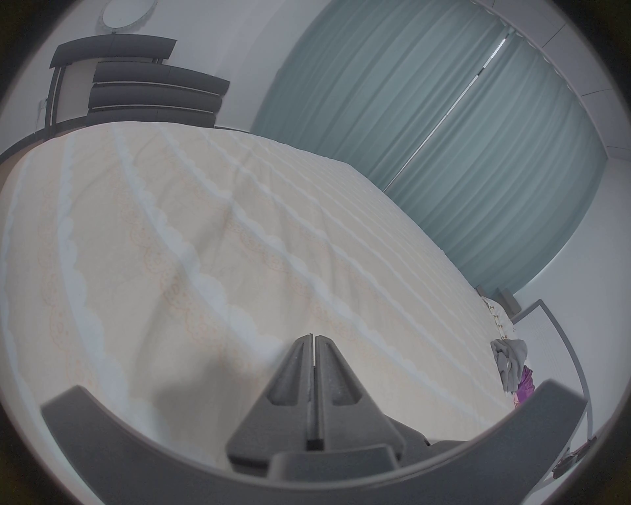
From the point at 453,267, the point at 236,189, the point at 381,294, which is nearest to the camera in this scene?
the point at 236,189

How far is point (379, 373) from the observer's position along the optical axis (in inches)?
5.06

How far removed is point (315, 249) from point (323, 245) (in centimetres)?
2.0

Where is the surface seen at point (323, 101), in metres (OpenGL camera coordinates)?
(0.074, 1.370, -1.233)

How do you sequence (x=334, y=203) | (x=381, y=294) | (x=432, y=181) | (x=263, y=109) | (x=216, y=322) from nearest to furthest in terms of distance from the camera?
(x=216, y=322), (x=381, y=294), (x=334, y=203), (x=432, y=181), (x=263, y=109)

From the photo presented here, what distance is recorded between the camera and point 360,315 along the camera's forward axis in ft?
0.542

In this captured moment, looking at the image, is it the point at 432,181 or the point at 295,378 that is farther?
the point at 432,181

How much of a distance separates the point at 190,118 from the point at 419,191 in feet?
6.894

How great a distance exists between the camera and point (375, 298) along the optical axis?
0.656 feet

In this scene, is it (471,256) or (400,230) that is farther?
(471,256)

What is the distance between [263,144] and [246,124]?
1.759 m

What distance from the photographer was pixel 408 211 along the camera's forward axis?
1302mm

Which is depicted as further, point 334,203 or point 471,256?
point 471,256

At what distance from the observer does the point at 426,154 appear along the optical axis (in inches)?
42.34

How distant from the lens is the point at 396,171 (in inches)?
48.37

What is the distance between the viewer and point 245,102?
132.5 cm

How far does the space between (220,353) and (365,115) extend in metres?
1.675

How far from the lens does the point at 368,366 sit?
0.418ft

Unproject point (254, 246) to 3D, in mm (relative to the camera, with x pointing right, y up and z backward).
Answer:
(-55, 6, -149)

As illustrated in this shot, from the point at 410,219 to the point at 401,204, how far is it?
389 mm

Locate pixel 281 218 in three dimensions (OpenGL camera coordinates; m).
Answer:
(-0.040, 0.041, -0.202)

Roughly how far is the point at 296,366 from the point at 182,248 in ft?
0.361

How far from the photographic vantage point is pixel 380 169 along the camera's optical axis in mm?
1281
